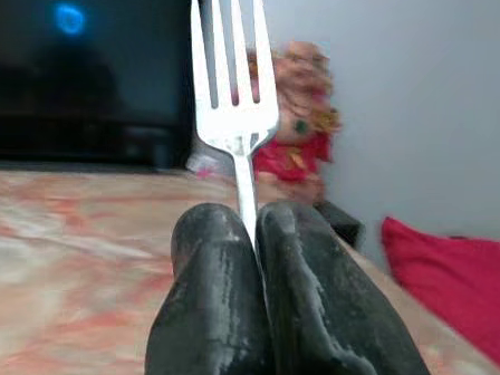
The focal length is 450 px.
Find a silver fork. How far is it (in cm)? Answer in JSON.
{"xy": [228, 126], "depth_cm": 11.9}
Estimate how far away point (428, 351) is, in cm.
39.6
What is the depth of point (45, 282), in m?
0.45
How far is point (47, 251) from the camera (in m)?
0.52
